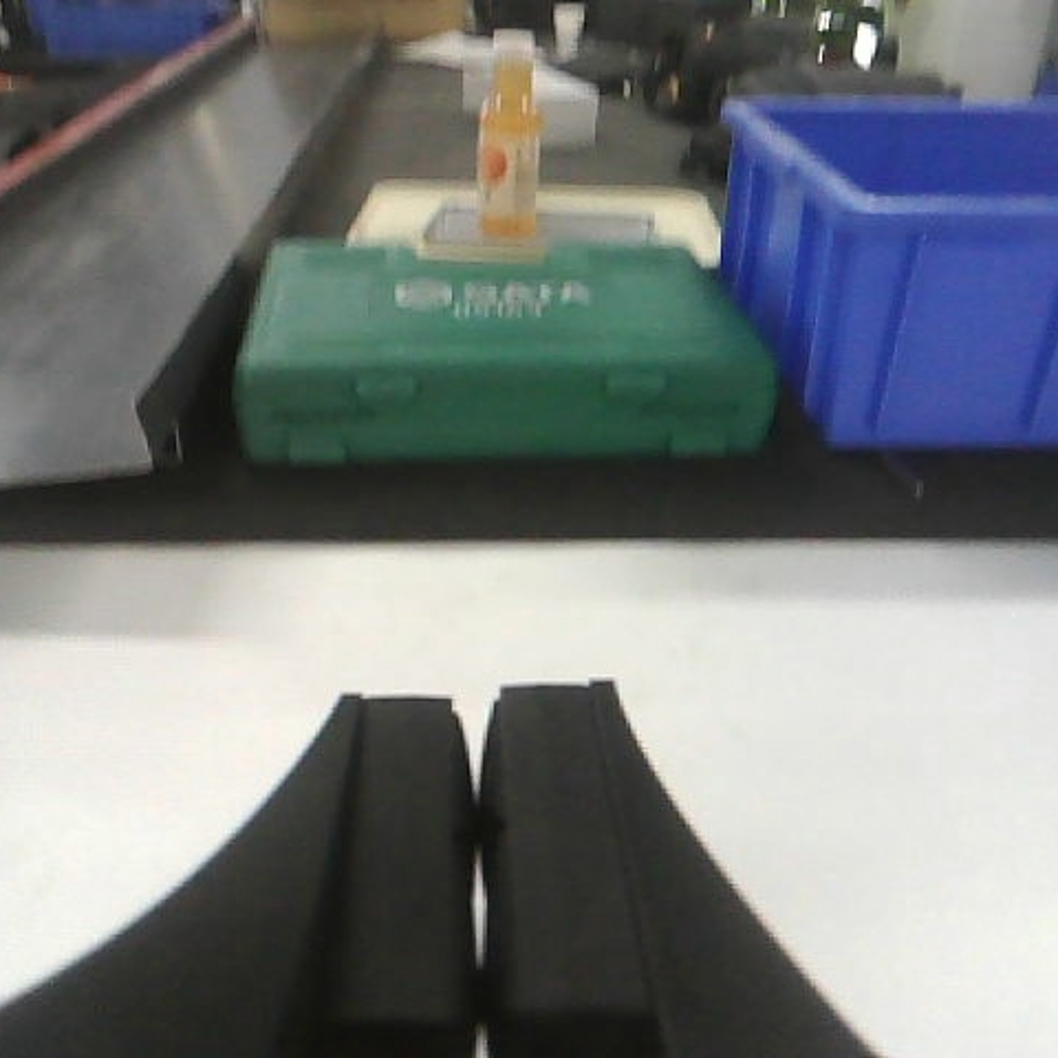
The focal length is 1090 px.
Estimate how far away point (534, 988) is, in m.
0.074
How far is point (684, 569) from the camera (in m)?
0.666
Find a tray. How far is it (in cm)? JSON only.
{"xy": [380, 214], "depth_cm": 120.6}
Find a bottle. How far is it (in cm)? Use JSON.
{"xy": [505, 148], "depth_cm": 109.2}
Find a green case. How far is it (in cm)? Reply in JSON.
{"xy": [501, 351], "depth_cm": 68.6}
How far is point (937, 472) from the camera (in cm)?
71.6
